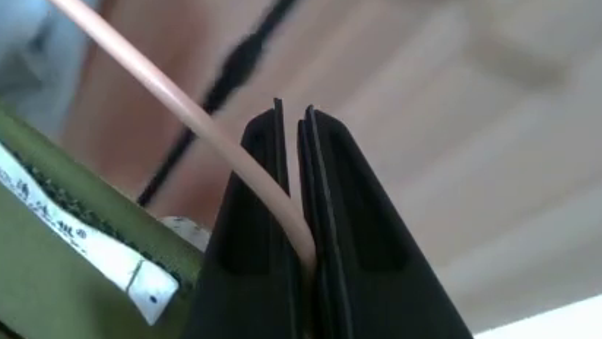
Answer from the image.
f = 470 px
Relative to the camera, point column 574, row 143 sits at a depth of thirty-one inches.
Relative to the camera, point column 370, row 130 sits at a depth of thirty-two inches.
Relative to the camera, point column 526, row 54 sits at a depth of twenty-seven inches.
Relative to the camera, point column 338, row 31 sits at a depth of twenty-seven inches.
